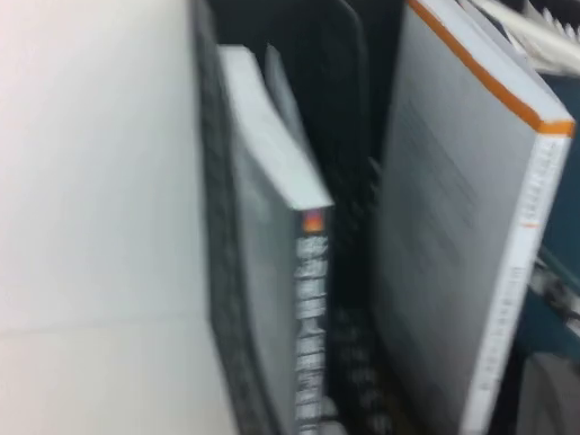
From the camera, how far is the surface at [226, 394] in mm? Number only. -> 543
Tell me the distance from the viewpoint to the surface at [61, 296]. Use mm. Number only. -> 579
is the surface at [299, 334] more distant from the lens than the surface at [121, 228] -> no
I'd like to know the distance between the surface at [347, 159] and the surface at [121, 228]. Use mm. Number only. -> 218
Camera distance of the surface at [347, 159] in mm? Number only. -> 436
